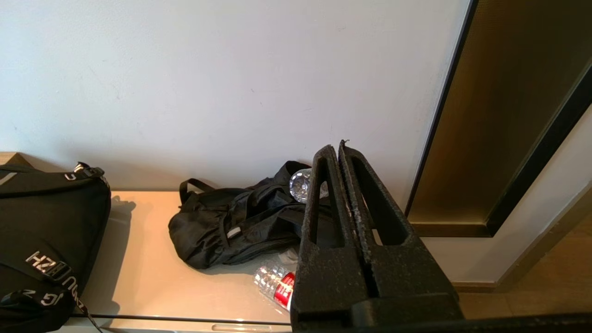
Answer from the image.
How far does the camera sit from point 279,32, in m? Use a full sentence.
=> The distance from the camera to point 279,32 comes out to 0.523 m.
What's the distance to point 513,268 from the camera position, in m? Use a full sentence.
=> The distance from the camera to point 513,268 comes out to 1.155 m.
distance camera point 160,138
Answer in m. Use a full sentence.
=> From the viewpoint of this photo, point 160,138 is 0.731 m away.
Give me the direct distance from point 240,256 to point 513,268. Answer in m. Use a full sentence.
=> The vector from point 240,256 to point 513,268 has a length of 1.114 m.
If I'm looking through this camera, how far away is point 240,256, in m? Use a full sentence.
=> From the lens, point 240,256 is about 0.620 m away.
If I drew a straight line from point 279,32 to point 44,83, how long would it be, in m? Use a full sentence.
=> The estimated distance from point 44,83 to point 279,32 is 0.526 m.
